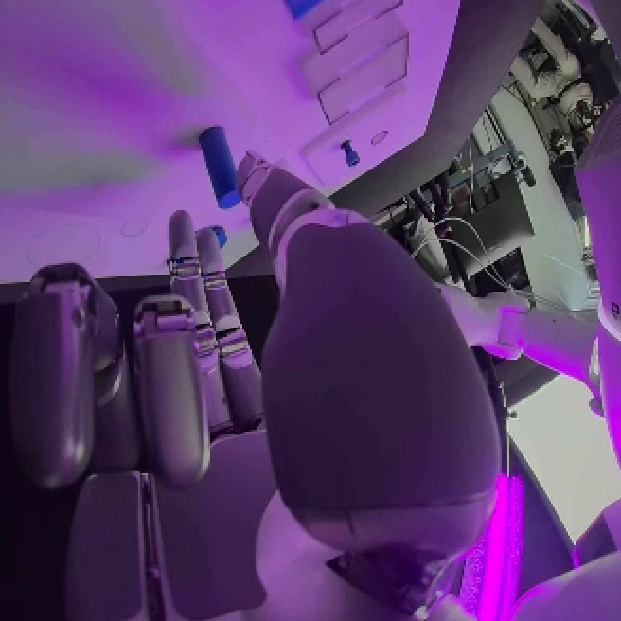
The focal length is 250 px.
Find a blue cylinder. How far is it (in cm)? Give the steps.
Position in the image: (212, 142)
Opposite edges: (209, 130), (232, 206)
Span in pixels = sqrt((232 - 209)**2 + (206 - 130)**2) = 79 px
Physical span ~ 4.2 cm
Depth = focal length * physical span / span in pixels = 250 * 4.2 / 79 = 13.3 cm
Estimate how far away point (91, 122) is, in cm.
10.0
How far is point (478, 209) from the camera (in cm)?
124.3
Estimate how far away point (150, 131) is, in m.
0.13
